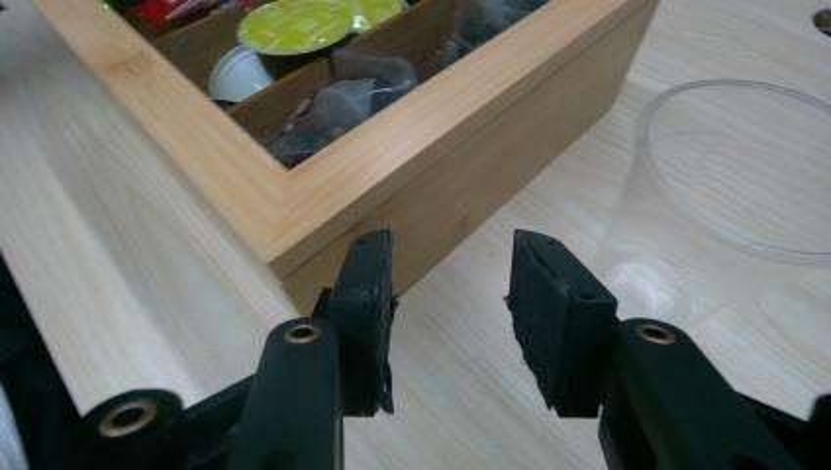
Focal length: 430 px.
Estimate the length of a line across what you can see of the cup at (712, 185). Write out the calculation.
Actual span: about 8.2 cm
Edges: (712, 81), (712, 314)
Apparent span = 314 - 81 = 233 px
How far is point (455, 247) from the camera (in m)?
0.218
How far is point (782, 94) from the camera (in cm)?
13.7
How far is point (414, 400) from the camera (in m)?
0.179
